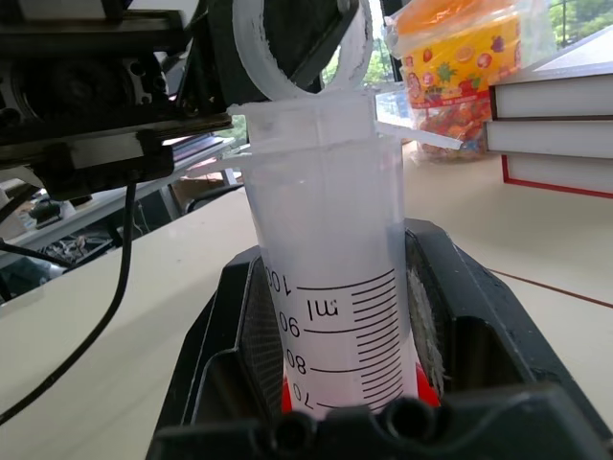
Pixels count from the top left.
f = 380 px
Q1. Tell which is farther away: the spot at pixel (243, 163) or the spot at pixel (102, 72).
A1. The more distant is the spot at pixel (102, 72).

Q2. Of the spot at pixel (438, 169) and the spot at pixel (335, 103), which sits deeper in the scene?
A2. The spot at pixel (438, 169) is further away.

Q3. depth of the syringe at (326, 288)
Report lengths in m.
A3. Roughly 0.081 m from the viewpoint.

Q4. If you measured straight from the syringe at (326, 288) to the spot at pixel (102, 72) with a ruler, what would you get? Report lengths in m.
A4. Estimated: 0.108 m.

Q5. Distance between the spot at pixel (243, 163) and the spot at pixel (335, 103) please
Report lengths in m.
A5. I'd say 0.022 m.

Q6. what depth is the spot at pixel (575, 103) at
Report lengths in m.
A6. It's roughly 0.312 m from the lens.

Q7. Range to the spot at pixel (346, 146)? Report lengths in m.
A7. Roughly 0.073 m from the viewpoint.

Q8. For this image, determine the depth of the spot at pixel (303, 163). Report lengths in m.
A8. Roughly 0.074 m from the viewpoint.

